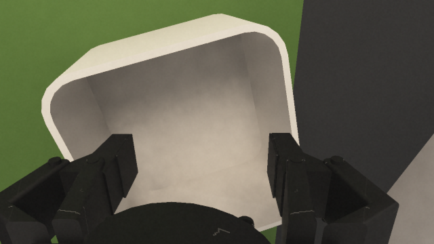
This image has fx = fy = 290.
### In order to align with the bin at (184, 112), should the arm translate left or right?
left

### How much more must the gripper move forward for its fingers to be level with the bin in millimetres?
94 millimeters

